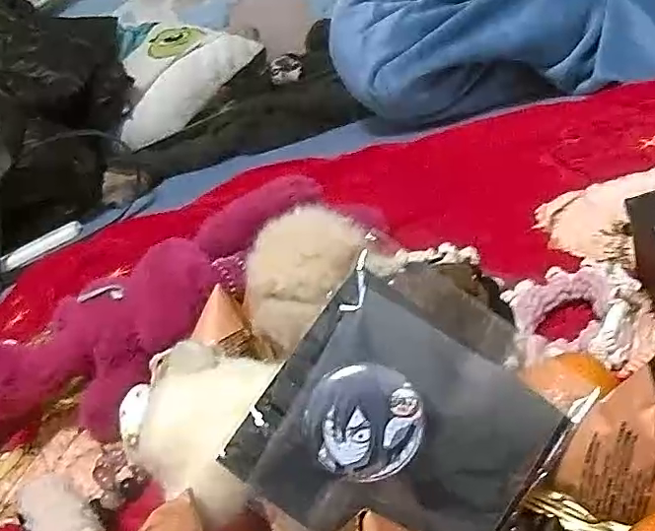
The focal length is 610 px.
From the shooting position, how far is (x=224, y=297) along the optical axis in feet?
0.911

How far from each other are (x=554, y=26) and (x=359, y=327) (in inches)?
23.10

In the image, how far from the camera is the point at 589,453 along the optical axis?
13.8 centimetres

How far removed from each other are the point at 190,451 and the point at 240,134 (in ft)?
2.546

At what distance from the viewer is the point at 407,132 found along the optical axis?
2.244 feet

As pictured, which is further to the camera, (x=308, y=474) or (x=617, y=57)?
(x=617, y=57)

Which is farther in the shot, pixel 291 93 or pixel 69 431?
pixel 291 93

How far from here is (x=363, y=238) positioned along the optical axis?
0.253 m

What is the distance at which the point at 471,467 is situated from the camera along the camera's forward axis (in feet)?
0.467

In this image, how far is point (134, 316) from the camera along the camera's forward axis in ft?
0.984

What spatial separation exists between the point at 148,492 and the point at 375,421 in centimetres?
14.4

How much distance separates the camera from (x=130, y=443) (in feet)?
0.763

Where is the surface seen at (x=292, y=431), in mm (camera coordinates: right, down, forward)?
(-9, 42, 151)

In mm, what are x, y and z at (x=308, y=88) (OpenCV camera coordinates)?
(-35, -269, 894)

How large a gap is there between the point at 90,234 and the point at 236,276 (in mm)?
603

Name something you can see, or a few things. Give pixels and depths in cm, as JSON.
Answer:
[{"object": "dark badge pouch", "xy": [394, 429], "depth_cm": 14.6}]

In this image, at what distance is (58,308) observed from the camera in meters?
0.318
